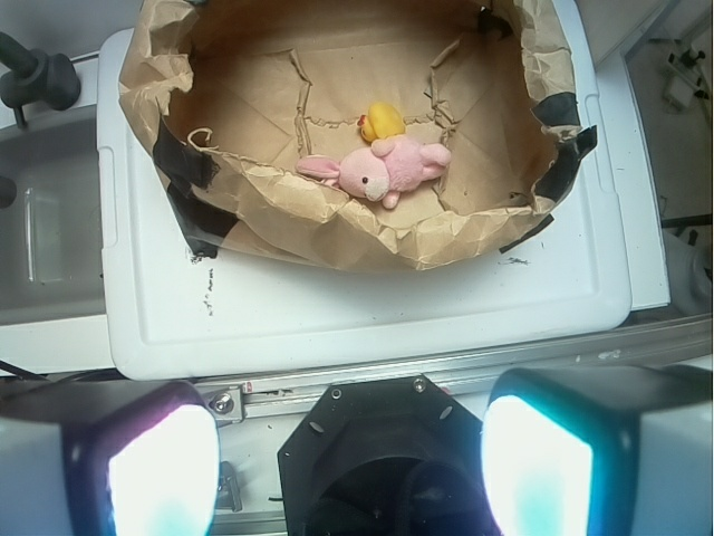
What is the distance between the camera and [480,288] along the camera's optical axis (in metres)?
0.278

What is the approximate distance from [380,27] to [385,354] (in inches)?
10.09

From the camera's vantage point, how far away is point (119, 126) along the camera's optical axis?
29.4cm

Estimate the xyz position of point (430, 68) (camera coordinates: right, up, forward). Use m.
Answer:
(0.072, 0.163, 0.286)

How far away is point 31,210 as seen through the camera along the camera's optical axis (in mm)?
317

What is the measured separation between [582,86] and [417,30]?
14.2 cm

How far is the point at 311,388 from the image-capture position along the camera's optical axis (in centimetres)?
27.8

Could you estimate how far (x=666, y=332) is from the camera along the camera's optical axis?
0.896 ft

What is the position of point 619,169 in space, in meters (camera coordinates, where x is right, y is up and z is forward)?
(0.226, 0.084, 0.280)

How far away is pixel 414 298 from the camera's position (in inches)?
10.98

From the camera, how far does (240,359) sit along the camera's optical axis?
27.9 cm

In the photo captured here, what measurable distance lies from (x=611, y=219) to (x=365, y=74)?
0.744 ft

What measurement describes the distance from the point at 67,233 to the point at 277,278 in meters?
0.201

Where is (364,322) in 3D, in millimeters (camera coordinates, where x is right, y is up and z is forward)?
(19, -37, 279)

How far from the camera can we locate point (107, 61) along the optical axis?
0.982 ft

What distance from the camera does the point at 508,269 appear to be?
0.278m

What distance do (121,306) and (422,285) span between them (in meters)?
0.236

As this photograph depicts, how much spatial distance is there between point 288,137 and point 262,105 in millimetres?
35
